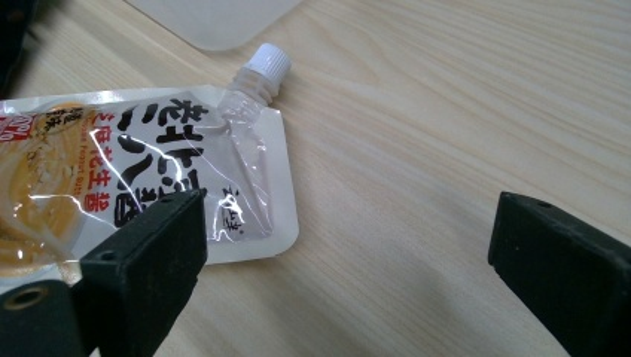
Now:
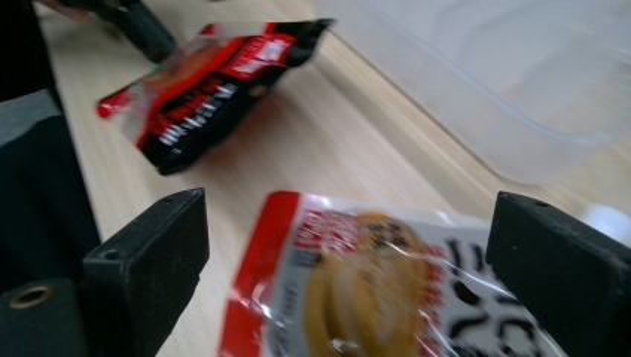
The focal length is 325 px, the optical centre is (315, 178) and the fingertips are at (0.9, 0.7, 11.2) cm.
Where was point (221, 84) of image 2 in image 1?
out of view
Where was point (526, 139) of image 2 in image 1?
out of view
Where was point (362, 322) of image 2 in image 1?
[19, 196]
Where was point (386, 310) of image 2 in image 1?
[48, 179]
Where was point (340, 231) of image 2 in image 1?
[15, 124]
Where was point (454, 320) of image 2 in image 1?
[122, 170]
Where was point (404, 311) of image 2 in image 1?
[69, 176]
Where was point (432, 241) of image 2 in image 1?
[111, 111]
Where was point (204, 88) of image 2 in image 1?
out of view
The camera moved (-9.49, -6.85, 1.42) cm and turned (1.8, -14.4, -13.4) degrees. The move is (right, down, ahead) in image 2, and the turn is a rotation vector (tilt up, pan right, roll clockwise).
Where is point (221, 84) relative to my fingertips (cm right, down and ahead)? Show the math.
Match in image 1: out of view, so can't triangulate
Depth by eye ≈ 17.0 cm
Right of the camera = (x - centre x) * depth / focal length = (221 - 315) * 17.0 / 325 = -4.9 cm
Down from the camera = (y - centre y) * depth / focal length = (84 - 178) * 17.0 / 325 = -4.9 cm
Offset = (right, down, depth) - fingertips = (-4.9, -4.9, 17.0) - (0.9, 0.7, 11.2) = (-5.8, -5.6, 5.8) cm
Between the fingers? no
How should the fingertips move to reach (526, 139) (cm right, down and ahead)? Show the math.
Match in image 1: out of view, so can't triangulate
Depth by eye ≈ 13.3 cm
Right of the camera = (x - centre x) * depth / focal length = (526 - 315) * 13.3 / 325 = 8.6 cm
Down from the camera = (y - centre y) * depth / focal length = (139 - 178) * 13.3 / 325 = -1.6 cm
Offset = (right, down, depth) - fingertips = (8.6, -1.6, 13.3) - (0.9, 0.7, 11.2) = (7.7, -2.3, 2.1) cm
Between the fingers? no
